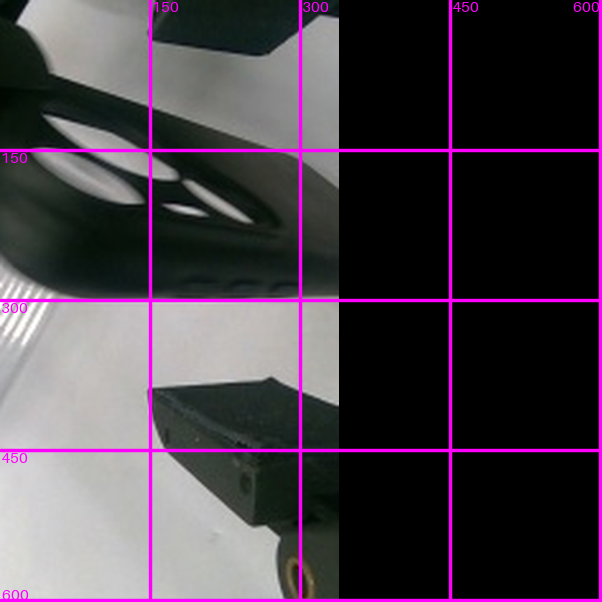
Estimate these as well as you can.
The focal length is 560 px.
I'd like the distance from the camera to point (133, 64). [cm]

37.2 centimetres

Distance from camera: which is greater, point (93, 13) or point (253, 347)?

Point (93, 13)

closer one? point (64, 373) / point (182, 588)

Point (182, 588)

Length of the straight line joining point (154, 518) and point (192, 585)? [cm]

3.4 centimetres

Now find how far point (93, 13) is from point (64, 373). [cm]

27.9 centimetres

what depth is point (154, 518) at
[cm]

26.8 centimetres

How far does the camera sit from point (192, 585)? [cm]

24.8 centimetres

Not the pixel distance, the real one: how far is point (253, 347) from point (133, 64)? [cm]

22.4 centimetres

